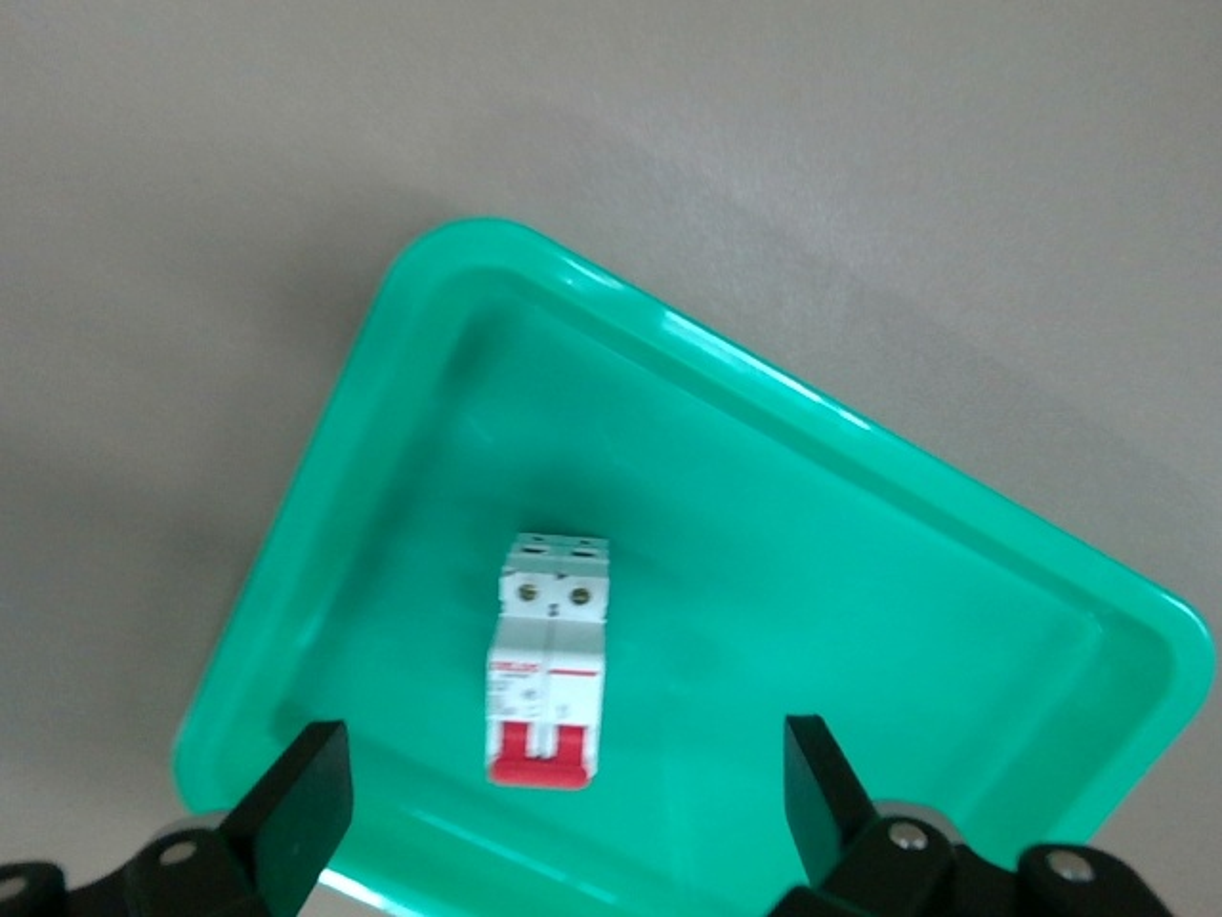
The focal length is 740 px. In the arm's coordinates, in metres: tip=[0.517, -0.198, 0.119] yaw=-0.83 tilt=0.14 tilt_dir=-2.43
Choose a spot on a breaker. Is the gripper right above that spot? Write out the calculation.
Breaker: at (548, 660)
Going straight down, the gripper lands at: (581, 569)
Offset right in the image ≈ -0.010 m
Offset up in the image ≈ -0.020 m
Image right, in the arm's axes = (cos(yaw), sin(yaw)) = (cos(-0.83), sin(-0.83)) = (0.675, -0.738)
Image up, in the arm's axes = (-sin(yaw), cos(yaw)) = (0.738, 0.675)
Move = offset right × image right + offset up × image up = -0.010 × (0.675, -0.738) + (-0.020) × (0.738, 0.675) = (-0.022, -0.006) m
New position = tip + move = (0.517, -0.198) + (-0.022, -0.006) = (0.495, -0.204) m
Distance to move = √((-0.022)² + (-0.006)²) = 0.023 m
Lined up (within 0.02 m)? 0.023 ≥ 0.02, so no
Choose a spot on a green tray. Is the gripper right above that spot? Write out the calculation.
Green tray: at (860, 575)
Going straight down, the gripper lands at: (581, 569)
Offset right in the image ≈ 0.108 m
Offset up in the image ≈ -0.018 m
Image right, in the arm's axes = (cos(yaw), sin(yaw)) = (cos(-0.83), sin(-0.83)) = (0.675, -0.738)
Image up, in the arm's axes = (-sin(yaw), cos(yaw)) = (0.738, 0.675)
Move = offset right × image right + offset up × image up = 0.108 × (0.675, -0.738) + (-0.018) × (0.738, 0.675) = (0.060, -0.092) m
New position = tip + move = (0.517, -0.198) + (0.060, -0.092) = (0.577, -0.290) m
Distance to move = √(0.060² + (-0.092)²) = 0.110 m
Lined up (within 0.02 m)? 0.110 ≥ 0.02, so no
